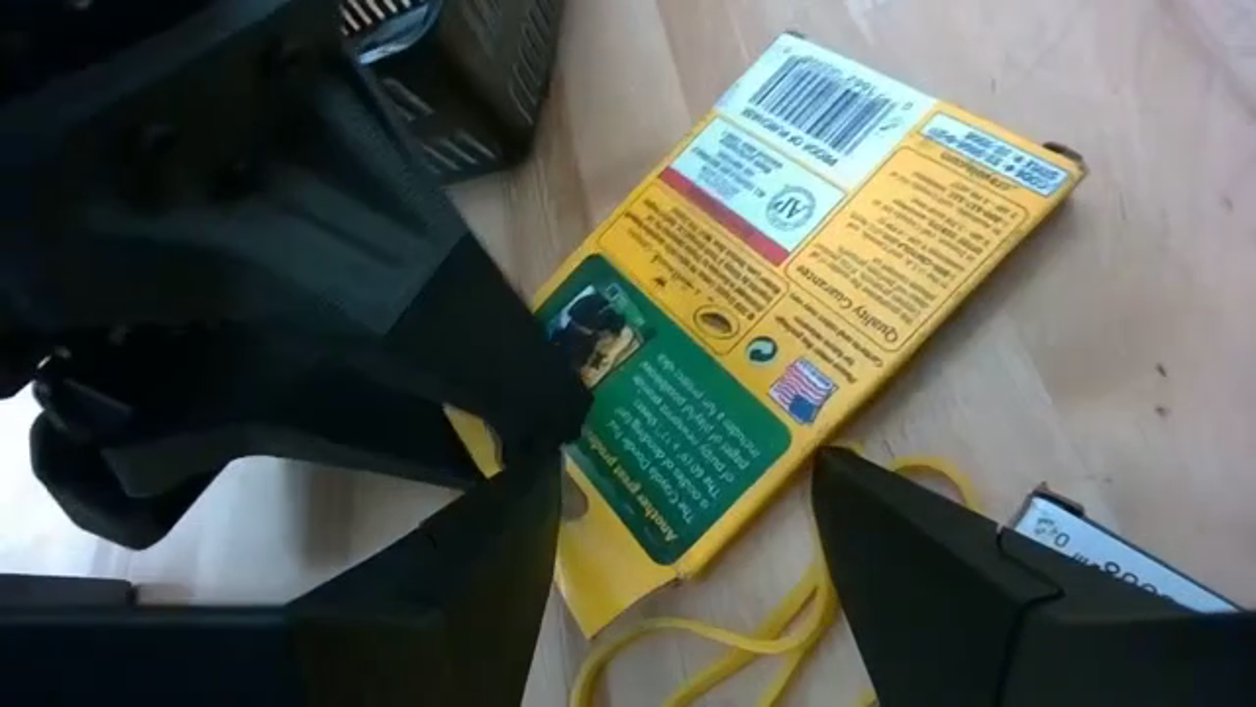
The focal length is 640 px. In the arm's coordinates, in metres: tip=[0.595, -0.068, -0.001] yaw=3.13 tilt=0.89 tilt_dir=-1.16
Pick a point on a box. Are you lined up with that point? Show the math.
Box: pixel (778, 266)
Going straight down, the gripper lands at: (700, 474)
Offset right in the image ≈ 0.018 m
Offset up in the image ≈ 0.037 m
Image right, in the arm's axes = (cos(yaw), sin(yaw)) = (cos(3.13), sin(3.13)) = (-1.000, 0.012)
Image up, in the arm's axes = (-sin(yaw), cos(yaw)) = (-0.012, -1.000)
Move = offset right × image right + offset up × image up = 0.018 × (-1.000, 0.012) + 0.037 × (-0.012, -1.000) = (-0.018, -0.037) m
Target = tip + move = (0.595, -0.068) + (-0.018, -0.037) = (0.577, -0.105) m
Distance to move = √((-0.018)² + (-0.037)²) = 0.041 m
Lined up (within 0.02 m)? 0.041 ≥ 0.02, so no
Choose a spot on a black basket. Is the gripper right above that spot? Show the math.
Black basket: pixel (456, 52)
Going straight down, the gripper lands at: (700, 474)
Offset right in the image ≈ -0.040 m
Offset up in the image ≈ 0.093 m
Image right, in the arm's axes = (cos(yaw), sin(yaw)) = (cos(3.13), sin(3.13)) = (-1.000, 0.012)
Image up, in the arm's axes = (-sin(yaw), cos(yaw)) = (-0.012, -1.000)
Move = offset right × image right + offset up × image up = -0.040 × (-1.000, 0.012) + 0.093 × (-0.012, -1.000) = (0.039, -0.093) m
Target = tip + move = (0.595, -0.068) + (0.039, -0.093) = (0.634, -0.161) m
Distance to move = √(0.039² + (-0.093)²) = 0.101 m
Lined up (within 0.02 m)? 0.101 ≥ 0.02, so no
